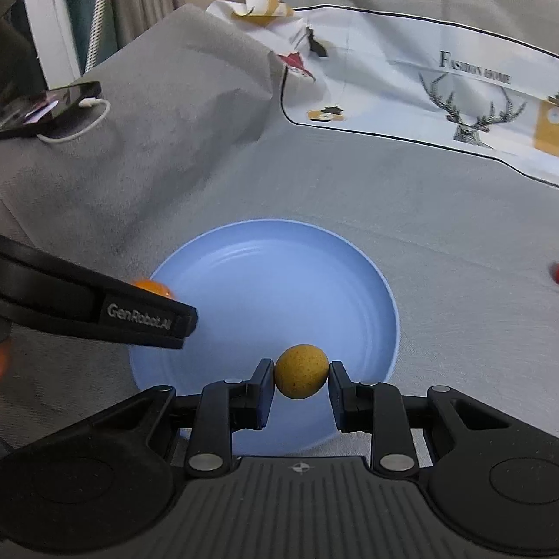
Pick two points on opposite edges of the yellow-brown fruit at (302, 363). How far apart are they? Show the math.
True span ~ 2.5 cm
Edge pixels: (297, 399), (305, 344)
Span in the image = sqrt((305 - 297)**2 + (399 - 344)**2) = 56 px
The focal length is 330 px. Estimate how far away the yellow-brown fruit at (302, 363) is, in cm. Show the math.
Distance = focal length * true span / span in the image = 330 * 2.5 / 56 = 14.7 cm
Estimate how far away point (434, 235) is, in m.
0.311
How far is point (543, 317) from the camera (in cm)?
24.8
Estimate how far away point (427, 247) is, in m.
0.302
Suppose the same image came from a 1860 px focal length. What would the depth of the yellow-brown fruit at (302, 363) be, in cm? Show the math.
Distance = focal length * true span / span in the image = 1860 * 2.5 / 56 = 83.0 cm
